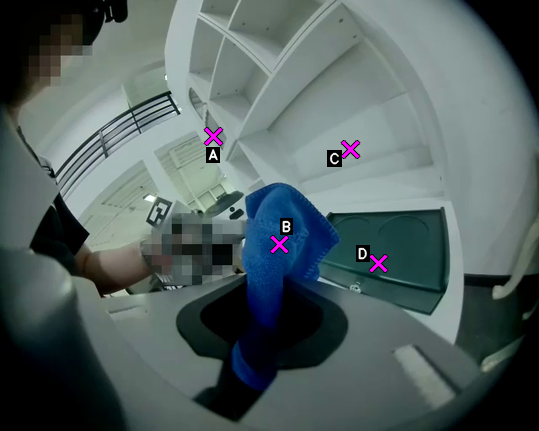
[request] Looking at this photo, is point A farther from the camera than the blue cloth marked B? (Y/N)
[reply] Y.
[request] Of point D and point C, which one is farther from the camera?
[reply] Point C.
